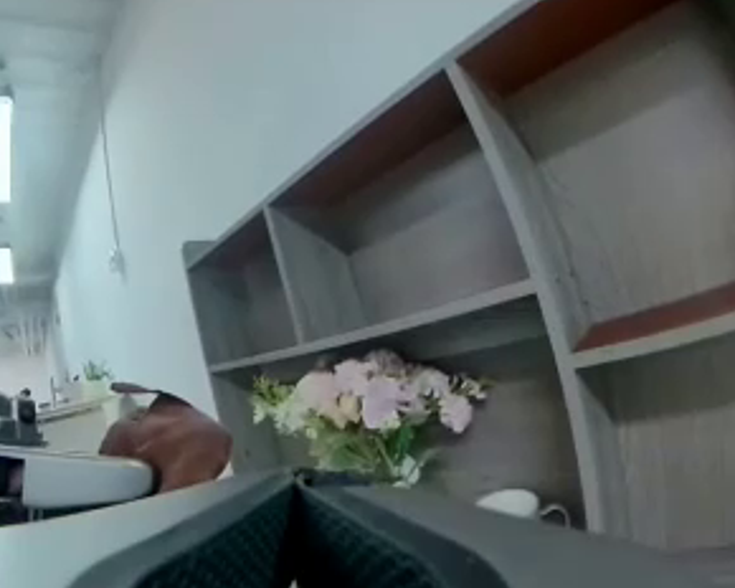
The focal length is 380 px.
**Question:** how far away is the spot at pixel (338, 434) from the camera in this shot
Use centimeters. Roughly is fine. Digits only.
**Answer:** 51

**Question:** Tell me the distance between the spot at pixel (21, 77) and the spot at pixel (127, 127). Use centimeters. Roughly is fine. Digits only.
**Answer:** 112

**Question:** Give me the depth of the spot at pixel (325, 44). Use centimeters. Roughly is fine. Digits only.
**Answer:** 60

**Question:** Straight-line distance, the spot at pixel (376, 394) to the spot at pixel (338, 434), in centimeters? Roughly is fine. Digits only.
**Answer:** 11

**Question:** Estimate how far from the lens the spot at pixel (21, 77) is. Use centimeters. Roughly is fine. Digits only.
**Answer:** 145

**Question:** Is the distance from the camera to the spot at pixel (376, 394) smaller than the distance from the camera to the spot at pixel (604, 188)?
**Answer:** no

